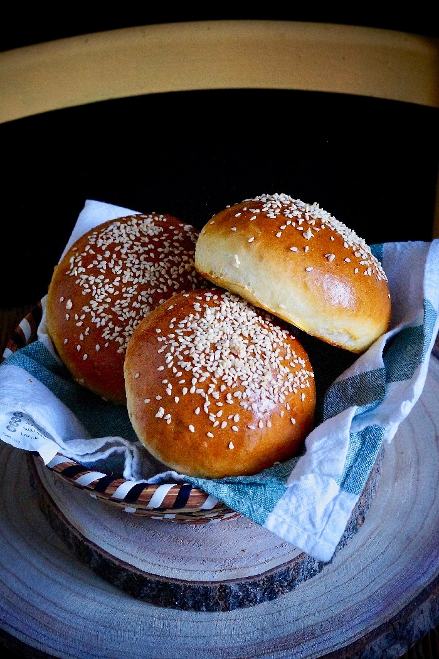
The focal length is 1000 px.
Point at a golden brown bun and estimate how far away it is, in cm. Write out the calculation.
Position in the image: (298, 268)
Opposite edges: (210, 220), (389, 318)
Size in the image = √((389 − 210)² + (318 − 220)²) = 204 px
Physical size ≈ 10.3 cm
Distance = focal length × physical size ÷ size in the image = 1000 × 10.3 ÷ 204 = 50.5 cm
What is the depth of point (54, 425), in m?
0.496
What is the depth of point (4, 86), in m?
0.641
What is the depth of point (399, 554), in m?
0.509
